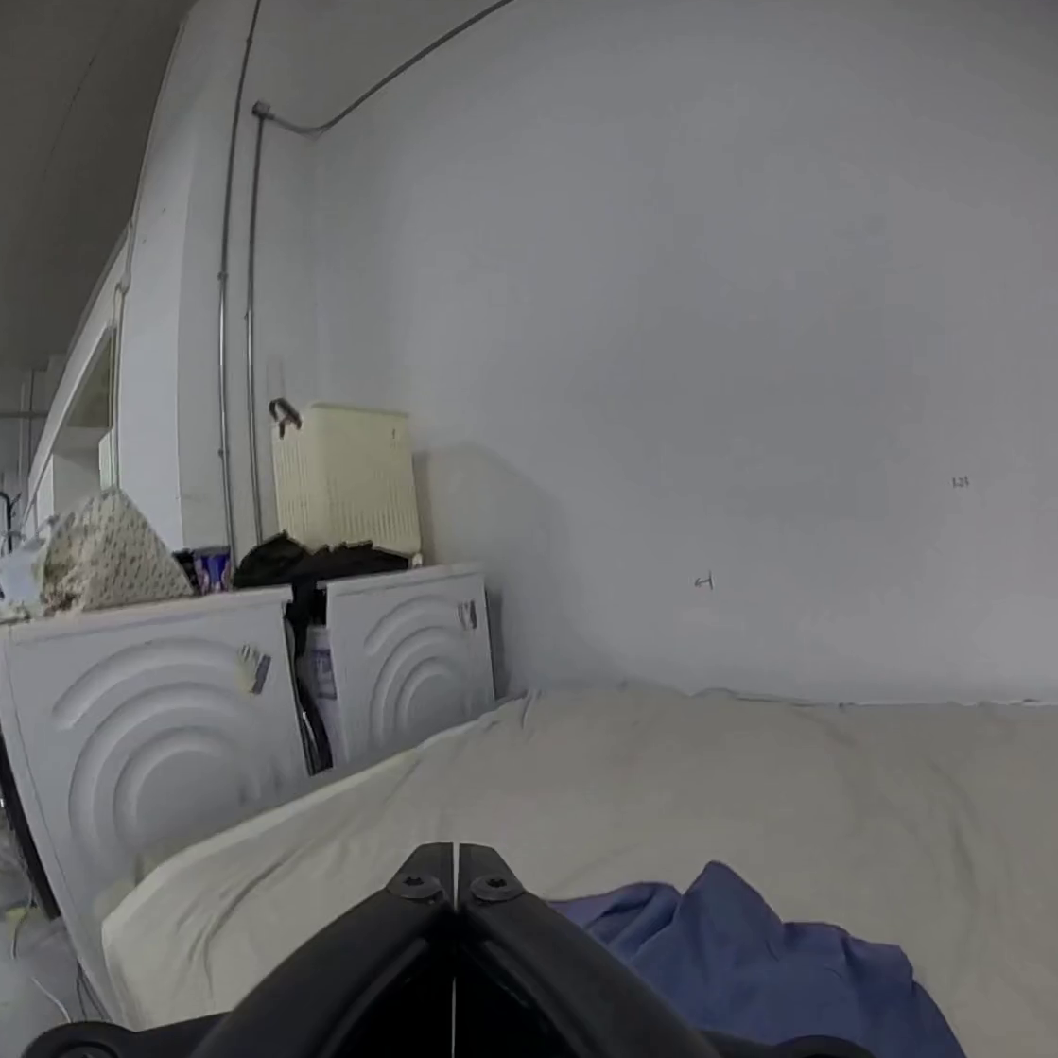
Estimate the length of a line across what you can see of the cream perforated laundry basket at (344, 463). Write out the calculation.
Actual size ≈ 41.5 cm
Edges: (276, 487), (412, 477)
Apparent size = sqrt((412 - 276)^2 + (487 - 477)^2) = 136 px
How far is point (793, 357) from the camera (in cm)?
100.4
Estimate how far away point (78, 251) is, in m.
3.27
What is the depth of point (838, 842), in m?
0.48
